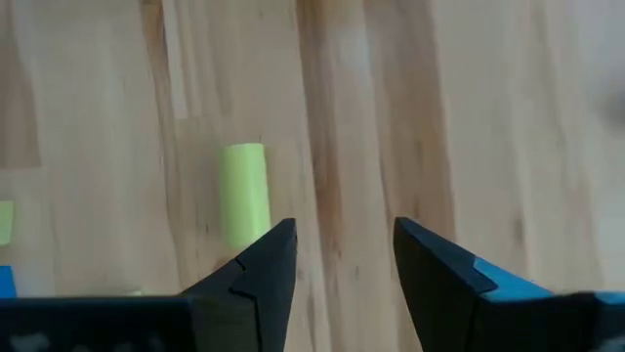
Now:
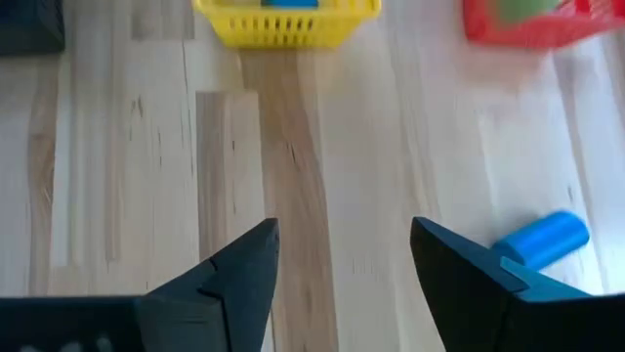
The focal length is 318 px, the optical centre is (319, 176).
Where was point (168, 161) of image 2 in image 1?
[268, 15]
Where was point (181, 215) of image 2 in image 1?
[285, 69]
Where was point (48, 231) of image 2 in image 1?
[168, 89]
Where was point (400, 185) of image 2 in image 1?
[526, 25]
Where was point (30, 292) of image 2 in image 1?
[163, 144]
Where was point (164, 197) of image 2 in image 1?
[267, 51]
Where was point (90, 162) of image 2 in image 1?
[195, 21]
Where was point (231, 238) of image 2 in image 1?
[337, 90]
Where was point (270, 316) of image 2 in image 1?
[381, 168]
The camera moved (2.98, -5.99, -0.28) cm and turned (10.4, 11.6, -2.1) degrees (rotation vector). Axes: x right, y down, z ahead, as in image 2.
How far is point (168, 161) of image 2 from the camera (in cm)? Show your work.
In image 1: (268, 15)
Lens distortion: small
Without the rotation = (268, 15) rotated by (-10.4, -11.6, 2.1) degrees = (210, 73)
Parallax in y = 73 - 161 = -88 px
Pixels from centre = 73 - 176 = -103 px
Depth = (focal length × move down - pixels from centre × move ahead) / parallax = (318 × (-5.99) - (-103) × (-0.28)) / (-88) = (-1904.82 - 28.84) / (-88) = -1933.66 / (-88) = 22.0 cm
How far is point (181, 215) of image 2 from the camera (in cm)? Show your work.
In image 1: (285, 69)
Lens distortion: small
Without the rotation = (285, 69) rotated by (-10.4, -11.6, 2.1) degrees = (223, 125)
Parallax in y = 125 - 215 = -90 px
Pixels from centre = 125 - 176 = -51 px
Depth = (focal length × move down - pixels from centre × move ahead) / parallax = (318 × (-5.99) - (-51) × (-0.28)) / (-90) = (-1904.82 - 14.28) / (-90) = -1919.1 / (-90) = 21.3 cm
